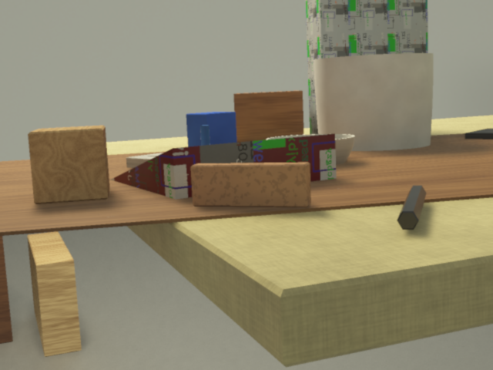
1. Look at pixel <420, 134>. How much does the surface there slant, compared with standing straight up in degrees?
4
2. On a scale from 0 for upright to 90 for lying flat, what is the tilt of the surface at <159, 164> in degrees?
0
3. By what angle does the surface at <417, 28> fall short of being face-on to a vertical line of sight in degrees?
90
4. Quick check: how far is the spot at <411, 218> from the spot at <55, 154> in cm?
23
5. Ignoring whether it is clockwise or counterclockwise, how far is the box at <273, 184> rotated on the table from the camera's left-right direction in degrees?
17
